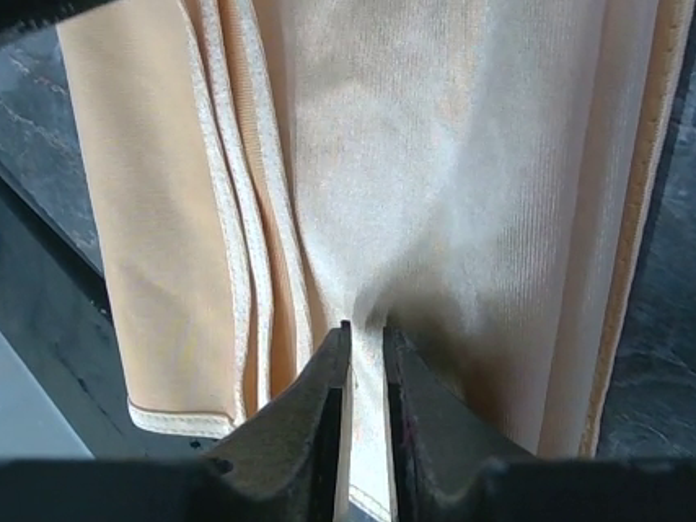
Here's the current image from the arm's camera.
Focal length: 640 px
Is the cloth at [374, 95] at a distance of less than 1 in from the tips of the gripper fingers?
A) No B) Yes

A) No

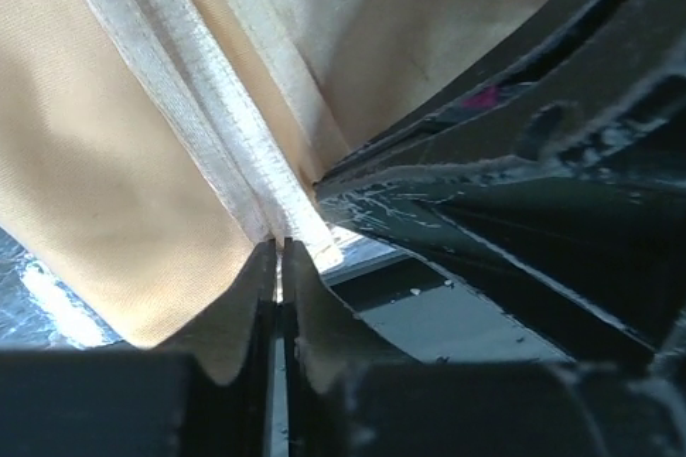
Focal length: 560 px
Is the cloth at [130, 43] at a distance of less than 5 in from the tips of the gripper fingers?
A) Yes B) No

A) Yes

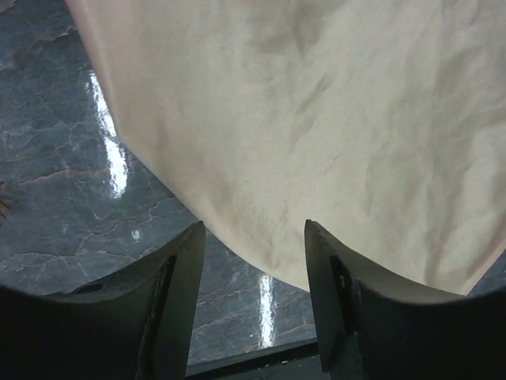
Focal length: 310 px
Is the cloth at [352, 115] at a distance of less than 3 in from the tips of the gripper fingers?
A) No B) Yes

A) No

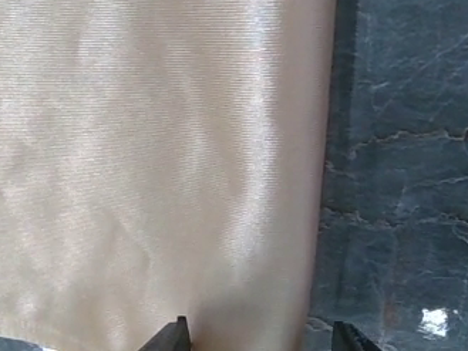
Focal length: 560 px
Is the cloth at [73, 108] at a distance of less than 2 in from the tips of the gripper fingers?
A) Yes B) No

B) No

